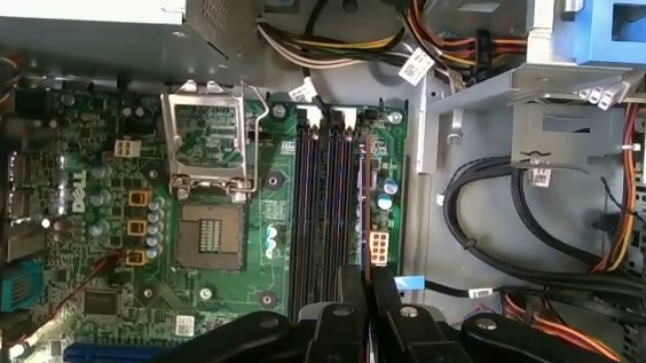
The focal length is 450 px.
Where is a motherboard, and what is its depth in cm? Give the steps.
Location: (156, 254)
Edges: (29, 253), (398, 264)
Size in the image = sqrt((398 - 29)^2 + (264 - 253)^2) = 369 px
Real size ≈ 22.8 cm
Distance from the camera = focal length * real size / size in the image = 450 * 22.8 / 369 = 27.8 cm
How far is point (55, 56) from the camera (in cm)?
20.9
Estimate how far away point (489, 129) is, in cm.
29.4
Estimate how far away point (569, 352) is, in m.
0.10
